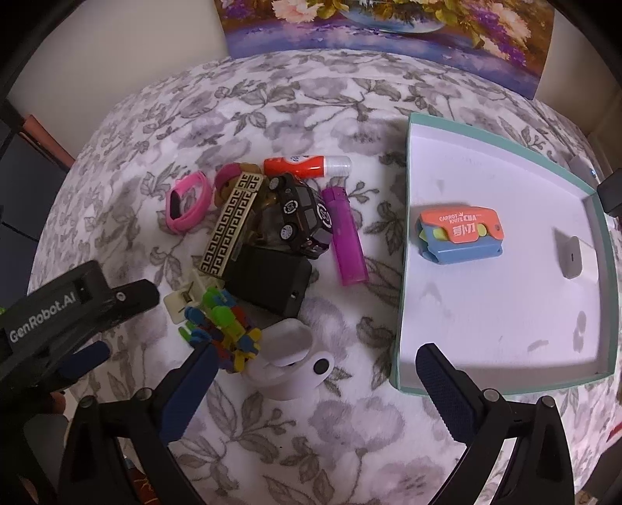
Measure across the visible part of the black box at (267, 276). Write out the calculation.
True span ≈ 3.9 cm
Edge pixels: (257, 306), (277, 250)
Span in the image = √((277 - 257)² + (306 - 250)²) = 59 px
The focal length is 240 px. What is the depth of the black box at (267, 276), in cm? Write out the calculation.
Depth = focal length · true span / span in the image = 240 · 3.9 / 59 = 15.9 cm
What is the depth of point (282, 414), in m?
0.154
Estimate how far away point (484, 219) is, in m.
0.145
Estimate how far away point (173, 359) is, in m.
0.175
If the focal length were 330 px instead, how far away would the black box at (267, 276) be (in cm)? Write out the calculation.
Depth = focal length · true span / span in the image = 330 · 3.9 / 59 = 21.8 cm
